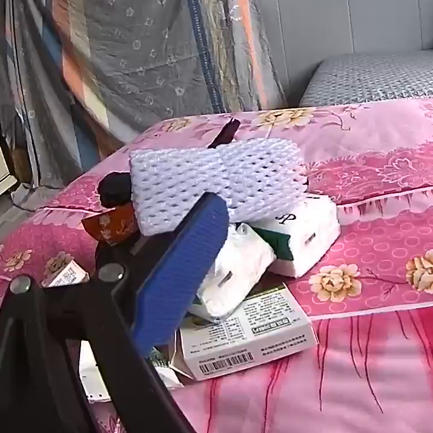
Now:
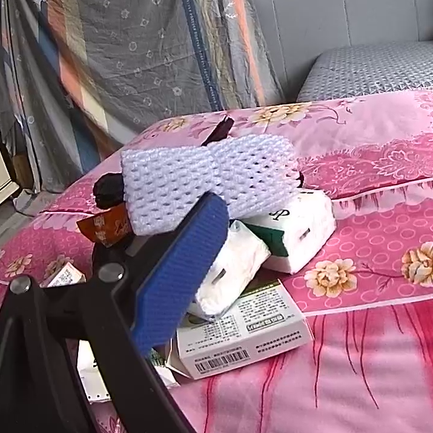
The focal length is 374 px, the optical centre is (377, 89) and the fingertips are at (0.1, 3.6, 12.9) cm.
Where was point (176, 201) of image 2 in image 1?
[184, 203]
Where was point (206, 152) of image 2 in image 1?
[215, 154]
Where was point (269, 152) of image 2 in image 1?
[278, 156]
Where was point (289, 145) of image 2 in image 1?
[297, 150]
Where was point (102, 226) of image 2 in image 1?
[107, 225]
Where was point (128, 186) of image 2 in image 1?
[136, 186]
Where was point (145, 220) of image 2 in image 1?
[152, 220]
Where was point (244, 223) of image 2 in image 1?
[251, 226]
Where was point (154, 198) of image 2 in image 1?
[162, 199]
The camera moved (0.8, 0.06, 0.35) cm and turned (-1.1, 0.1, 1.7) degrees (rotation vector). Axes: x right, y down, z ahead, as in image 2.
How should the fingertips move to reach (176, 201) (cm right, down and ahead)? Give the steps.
Same point in image 1: (184, 203)
Lens distortion: too large to triangulate
Depth ≈ 22.4 cm
Right of the camera ≈ -13.9 cm
Down from the camera ≈ 7.8 cm
Offset = (right, down, depth) - fingertips = (-13.9, 7.8, 22.4) - (0.1, 3.6, 12.9) = (-14.0, 4.2, 9.5) cm
Is that point where the fingertips would close? no
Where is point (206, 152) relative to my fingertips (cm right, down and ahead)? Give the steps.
Same point in image 1: (215, 154)
Lens distortion: too large to triangulate
Depth ≈ 26.5 cm
Right of the camera ≈ -13.2 cm
Down from the camera ≈ 4.8 cm
Offset = (right, down, depth) - fingertips = (-13.2, 4.8, 26.5) - (0.1, 3.6, 12.9) = (-13.3, 1.2, 13.6) cm
Is that point where the fingertips would close? no
